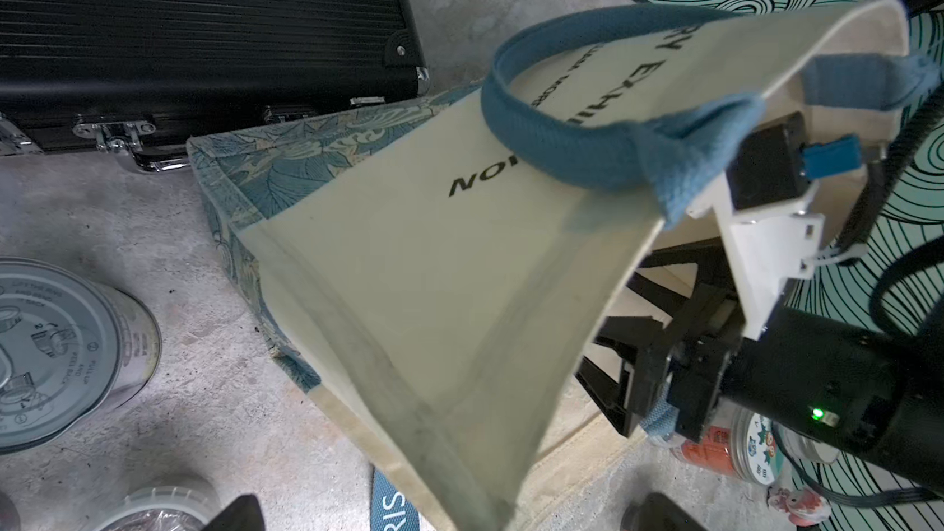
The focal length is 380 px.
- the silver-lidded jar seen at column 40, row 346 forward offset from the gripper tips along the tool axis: 68 millimeters.
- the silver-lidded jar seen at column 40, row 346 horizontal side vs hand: Left.
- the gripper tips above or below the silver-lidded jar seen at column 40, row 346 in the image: Below.
